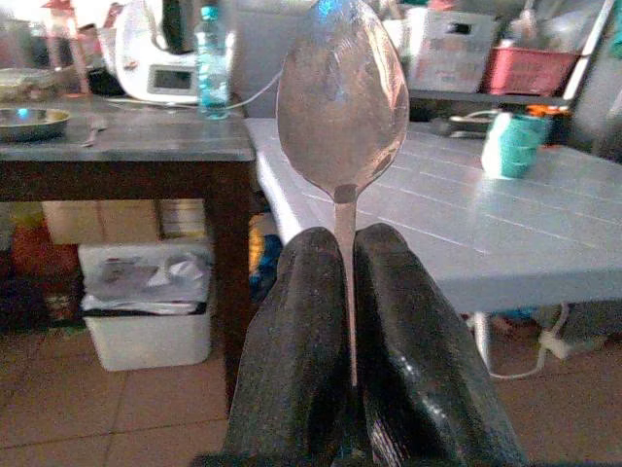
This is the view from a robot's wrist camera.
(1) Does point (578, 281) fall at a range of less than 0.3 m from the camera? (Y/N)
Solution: N
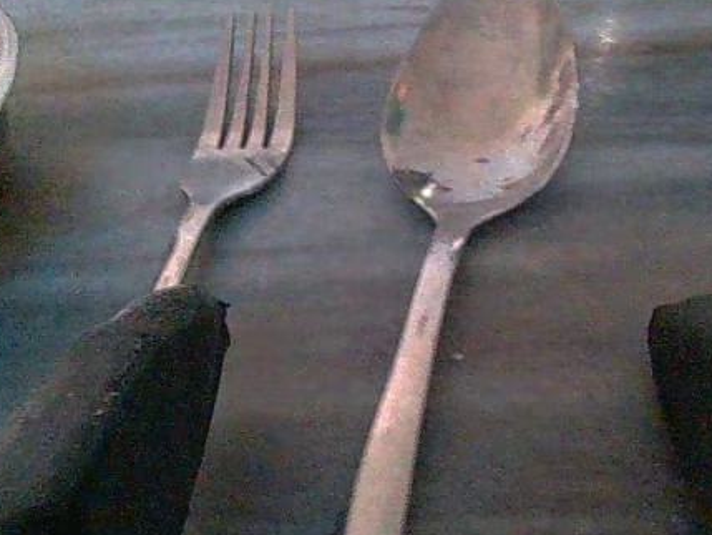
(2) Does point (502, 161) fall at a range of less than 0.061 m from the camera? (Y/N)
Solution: N
